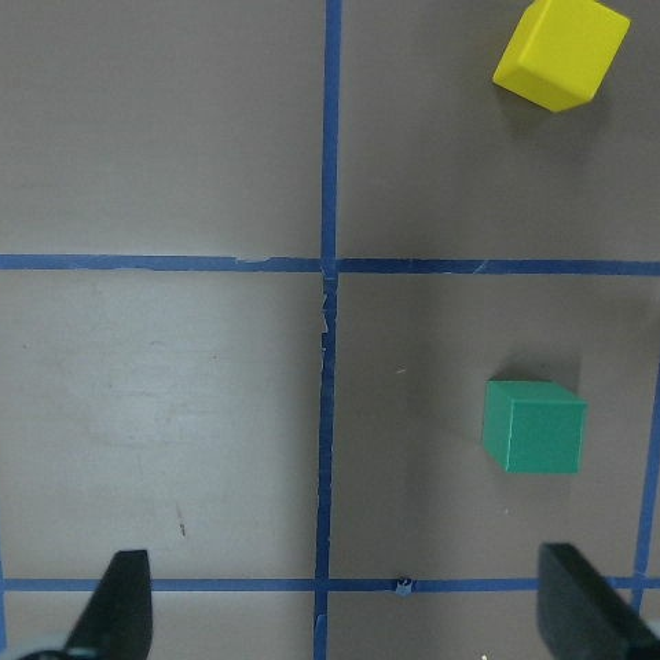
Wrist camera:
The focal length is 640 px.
- Check whether the green cube lies right of the TCP. Answer in JSON.
- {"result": true}
- remaining fingertip advance to the green cube? Give it in mm. Answer in JSON.
- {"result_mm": 243}
